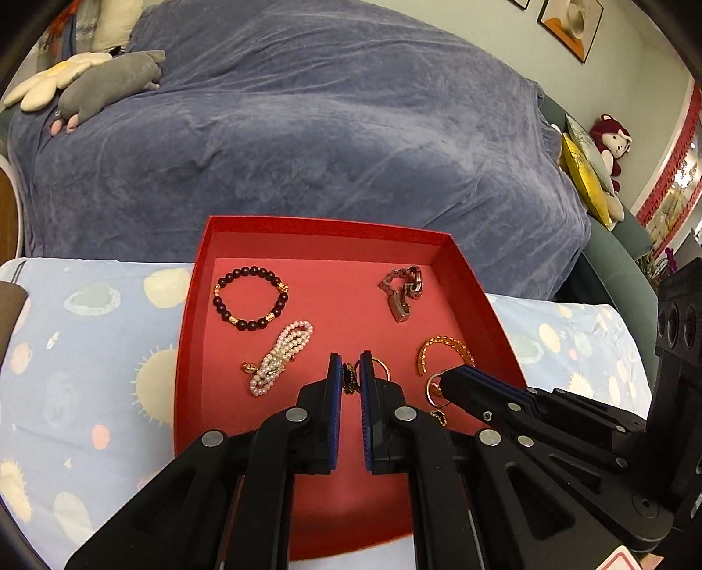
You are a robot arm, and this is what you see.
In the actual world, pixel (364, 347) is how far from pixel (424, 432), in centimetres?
15.4 centimetres

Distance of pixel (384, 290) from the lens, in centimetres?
26.6 centimetres

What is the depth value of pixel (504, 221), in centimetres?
72.2 centimetres

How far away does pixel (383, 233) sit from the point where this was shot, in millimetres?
258 millimetres

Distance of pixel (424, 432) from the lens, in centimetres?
6.9 centimetres

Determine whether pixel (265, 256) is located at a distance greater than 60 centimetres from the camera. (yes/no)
no

